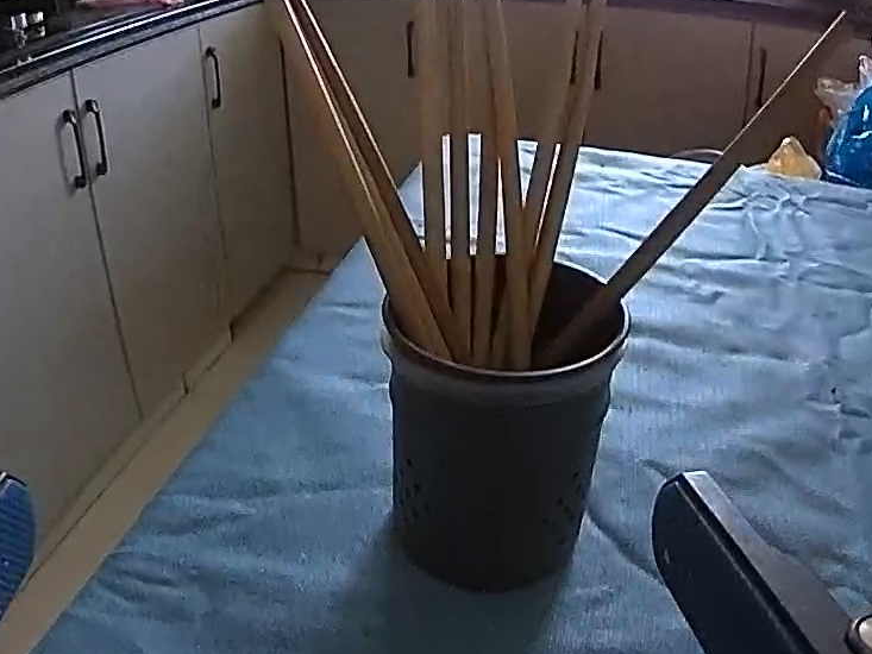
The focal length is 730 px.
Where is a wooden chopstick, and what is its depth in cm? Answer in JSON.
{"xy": [633, 266], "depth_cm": 21.9}
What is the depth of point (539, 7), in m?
1.463
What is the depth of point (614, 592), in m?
0.238
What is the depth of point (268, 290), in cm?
187.7
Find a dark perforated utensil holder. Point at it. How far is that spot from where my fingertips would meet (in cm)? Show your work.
Where the fingertips would meet: pixel (344, 456), depth ~ 13.1 cm
Dark perforated utensil holder: pixel (494, 454), depth ~ 21.4 cm
Ahead = object depth - fingertip depth = 21.4 - 13.1 = 8.3 cm
Right of the fingertips ~ 4.5 cm
Down from the fingertips ~ 2.3 cm
Straight-line distance = sqrt(ahead**2 + right**2 + down**2) = sqrt(8.3**2 + 4.5**2 + 2.3**2) = 9.7 cm
